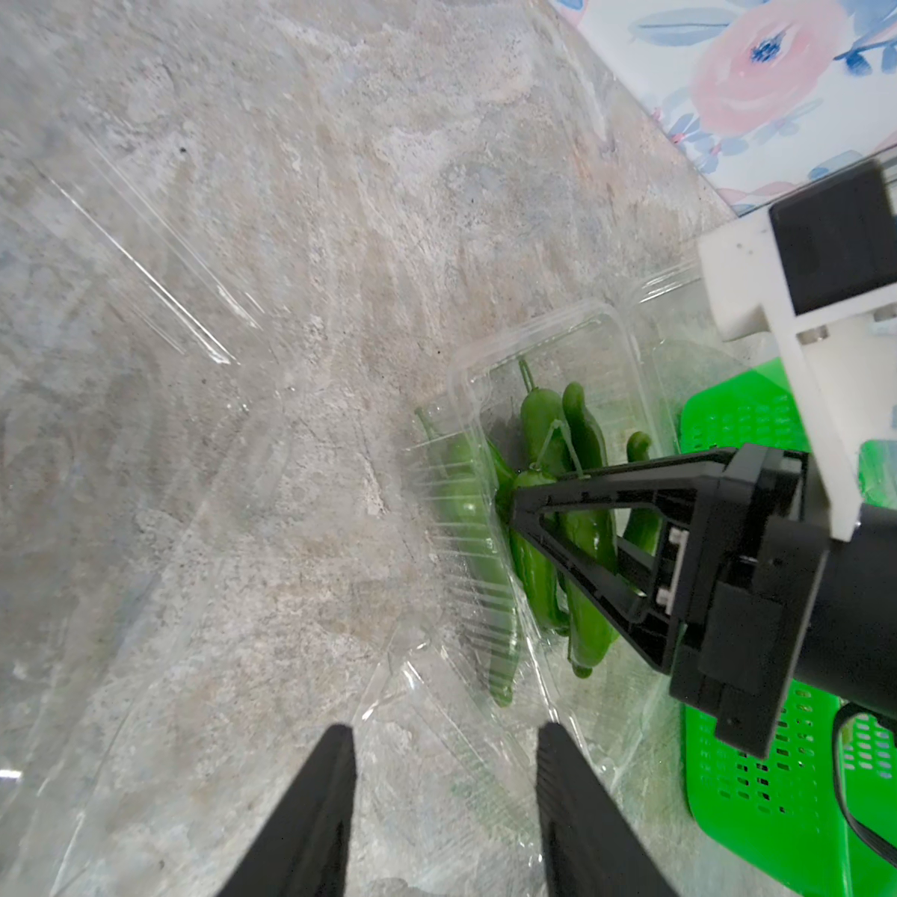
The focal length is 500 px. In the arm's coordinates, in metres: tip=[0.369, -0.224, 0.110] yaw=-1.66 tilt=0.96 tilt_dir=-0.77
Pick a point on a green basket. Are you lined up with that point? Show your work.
Green basket: at (765, 805)
Going straight down, the gripper lands at: (251, 671)
Error right in the image ~ 0.293 m
Error up in the image ~ -0.095 m
Image right, in the arm's axes = (cos(yaw), sin(yaw)) = (cos(-1.66), sin(-1.66)) = (-0.089, -0.996)
Image up, in the arm's axes = (-sin(yaw), cos(yaw)) = (0.996, -0.089)
Move = error right * image right + error up * image up = 0.293 * (-0.089, -0.996) + (-0.095) * (0.996, -0.089) = (-0.121, -0.283) m
Target = tip + move = (0.369, -0.224) + (-0.121, -0.283) = (0.248, -0.507) m
Distance to move = sqrt((-0.121)**2 + (-0.283)**2) = 0.308 m
Lined up (within 0.02 m)? 0.308 >= 0.02, so no
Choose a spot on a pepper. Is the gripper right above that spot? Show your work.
Pepper: at (585, 525)
Going straight down, the gripper lands at: (251, 671)
Error right in the image ~ 0.114 m
Error up in the image ~ 0.048 m
Image right, in the arm's axes = (cos(yaw), sin(yaw)) = (cos(-1.66), sin(-1.66)) = (-0.089, -0.996)
Image up, in the arm's axes = (-sin(yaw), cos(yaw)) = (0.996, -0.089)
Move = error right * image right + error up * image up = 0.114 * (-0.089, -0.996) + 0.048 * (0.996, -0.089) = (0.038, -0.118) m
Target = tip + move = (0.369, -0.224) + (0.038, -0.118) = (0.407, -0.342) m
Distance to move = sqrt(0.038**2 + (-0.118)**2) = 0.124 m
Lined up (within 0.02 m)? 0.124 >= 0.02, so no
